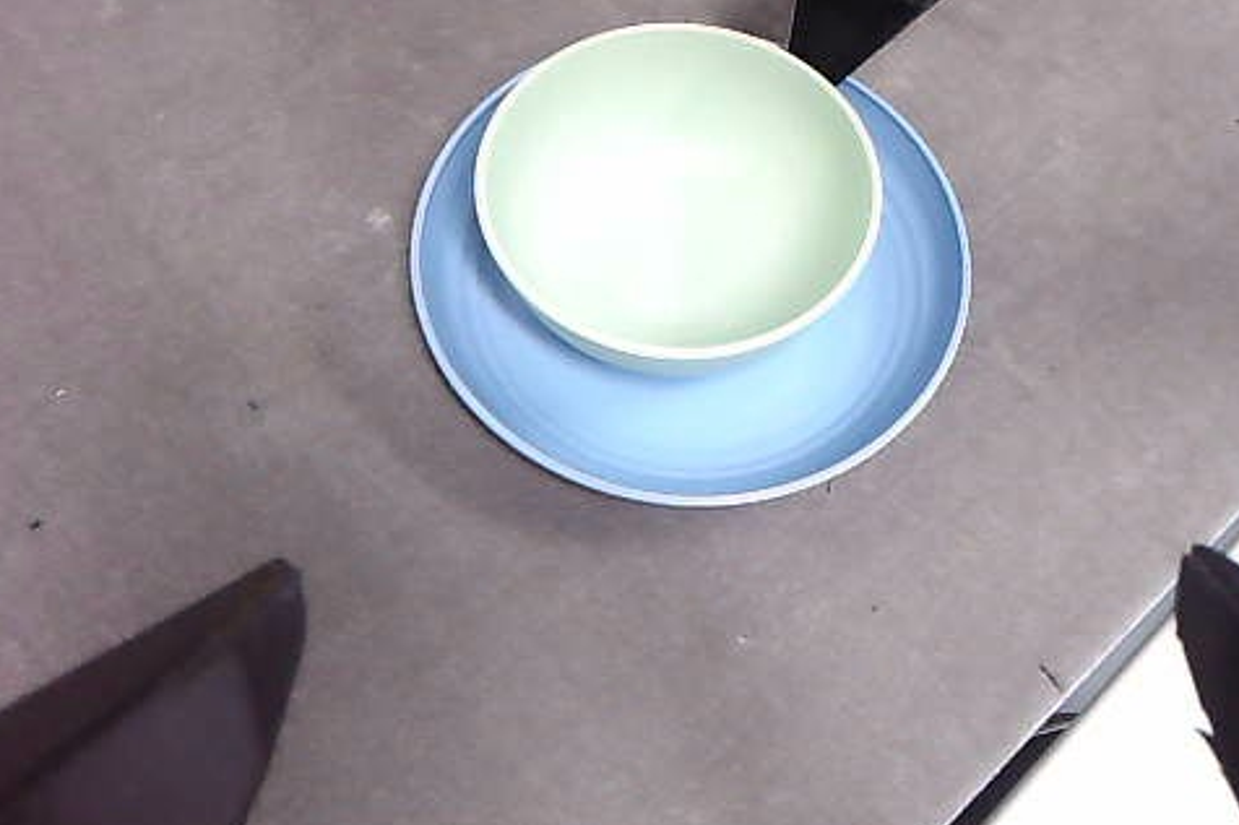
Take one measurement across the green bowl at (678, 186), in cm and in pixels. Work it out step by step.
Real size ≈ 13.9 cm
Edges: (506, 277), (846, 107)
Apparent size = √((846 - 506)² + (277 - 107)²) = 380 px
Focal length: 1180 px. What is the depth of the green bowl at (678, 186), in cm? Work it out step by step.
Depth = focal length · real size / apparent size = 1180 · 13.9 / 380 = 43.2 cm
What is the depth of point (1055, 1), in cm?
53.8
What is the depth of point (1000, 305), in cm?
45.2
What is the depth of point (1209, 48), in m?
0.532
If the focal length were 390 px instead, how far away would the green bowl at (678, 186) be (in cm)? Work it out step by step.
Depth = focal length · real size / apparent size = 390 · 13.9 / 380 = 14.3 cm
